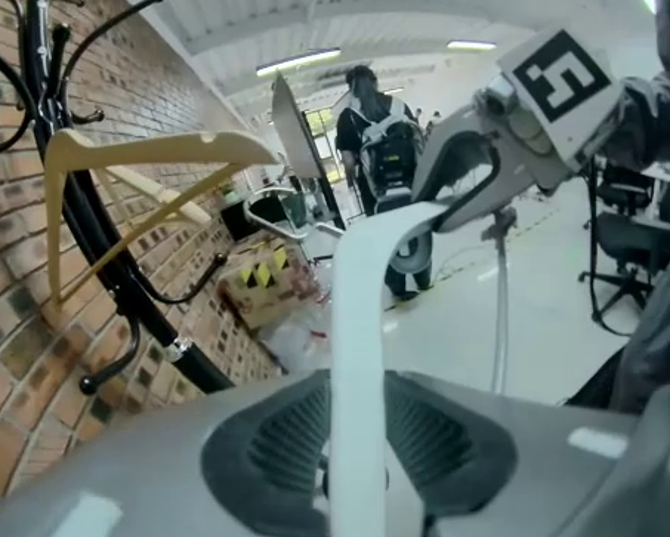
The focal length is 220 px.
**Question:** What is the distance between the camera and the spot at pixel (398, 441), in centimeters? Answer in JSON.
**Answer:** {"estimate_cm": 9.6}

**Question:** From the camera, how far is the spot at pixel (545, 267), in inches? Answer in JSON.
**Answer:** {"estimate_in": 52.4}

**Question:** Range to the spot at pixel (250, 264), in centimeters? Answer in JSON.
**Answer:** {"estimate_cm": 95.2}

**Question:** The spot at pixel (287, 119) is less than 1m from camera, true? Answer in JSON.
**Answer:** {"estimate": false}

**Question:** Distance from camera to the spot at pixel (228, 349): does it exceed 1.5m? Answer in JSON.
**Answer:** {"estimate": false}

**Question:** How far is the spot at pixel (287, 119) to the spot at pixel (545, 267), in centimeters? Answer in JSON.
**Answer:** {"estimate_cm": 224.1}

